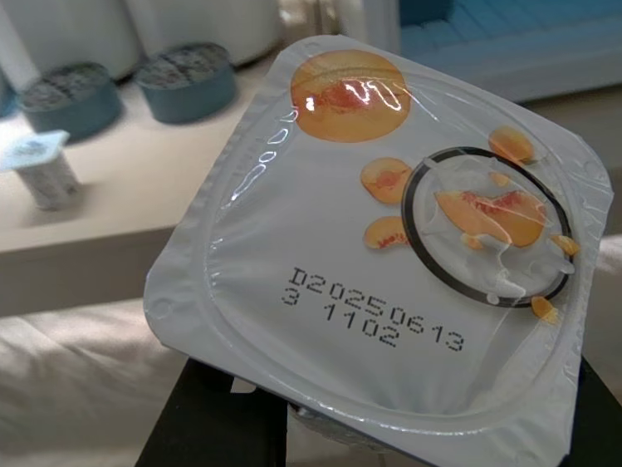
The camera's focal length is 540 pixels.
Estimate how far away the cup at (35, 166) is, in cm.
55.4
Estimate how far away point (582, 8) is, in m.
0.605
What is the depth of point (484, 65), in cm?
55.6
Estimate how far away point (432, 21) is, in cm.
63.8
